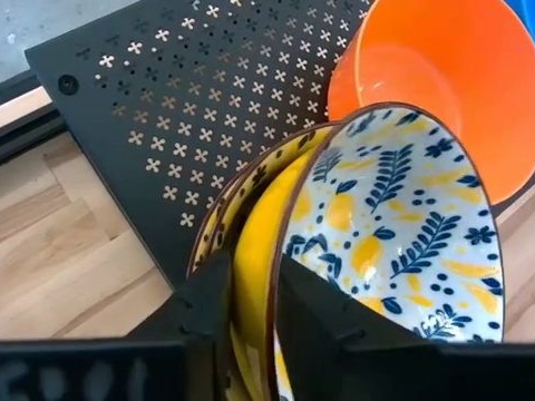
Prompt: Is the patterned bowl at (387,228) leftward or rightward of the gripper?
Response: Right

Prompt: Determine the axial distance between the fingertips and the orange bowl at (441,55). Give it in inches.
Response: 5.2 in

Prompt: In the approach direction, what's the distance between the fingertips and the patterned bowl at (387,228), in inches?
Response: 1.7 in

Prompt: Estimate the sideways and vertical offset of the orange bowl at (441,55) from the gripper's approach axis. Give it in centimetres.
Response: 12.0 cm right, 6.6 cm up

